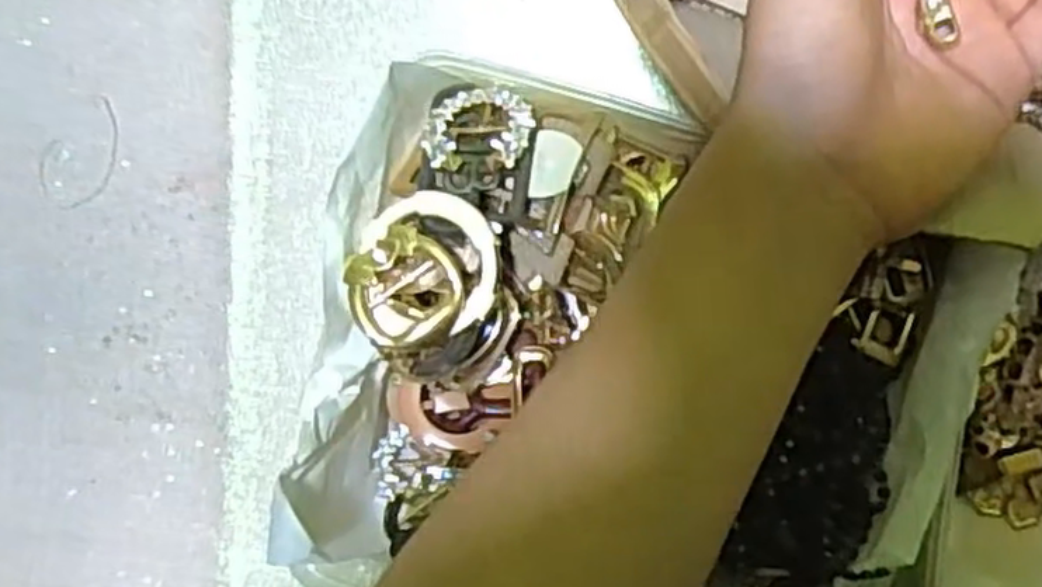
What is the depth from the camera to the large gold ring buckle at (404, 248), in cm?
32.5
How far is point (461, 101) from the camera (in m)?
0.326
